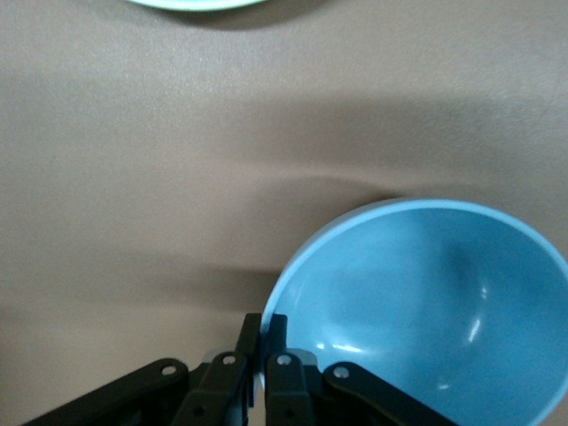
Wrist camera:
Query: Checking: how far is the spot at pixel (106, 90) from my camera right now?
Result: Seen from the camera, the spot at pixel (106, 90) lies at a depth of 0.166 m.
Query: Where in the image can you see a bowl?
Result: (426, 311)
Query: Find how much deeper the spot at pixel (97, 278) is than the spot at pixel (107, 113) in this image.
Result: The additional distance from the camera to the spot at pixel (97, 278), beyond the spot at pixel (107, 113), is 0.031 m.
